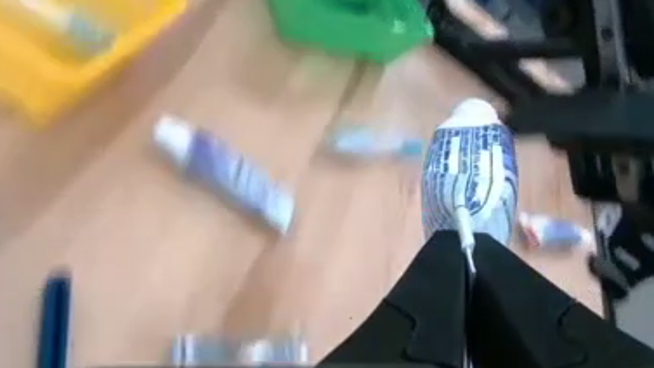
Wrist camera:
Is the spot at pixel (x=651, y=33) more than 160 mm from where the picture was taken?

Yes.

Can you tell how far the spot at pixel (x=44, y=19) is from the camera?

Roughly 347 mm from the viewpoint.

What's farther from the viewpoint: the spot at pixel (x=148, y=282) or the spot at pixel (x=536, y=231)?

The spot at pixel (x=536, y=231) is the farther one.

depth from camera for the spot at pixel (x=621, y=153)

216 mm.

Depth of the spot at pixel (x=172, y=146) from the viewer?

356 mm or so.

Depth of the spot at pixel (x=170, y=153) from the viewer?

371 mm.

how far is it the spot at pixel (x=170, y=153) to the spot at pixel (x=621, y=153)

The distance is about 267 mm.

distance from the spot at pixel (x=651, y=33) to the spot at pixel (x=44, y=19)?

That's roughly 325 mm.

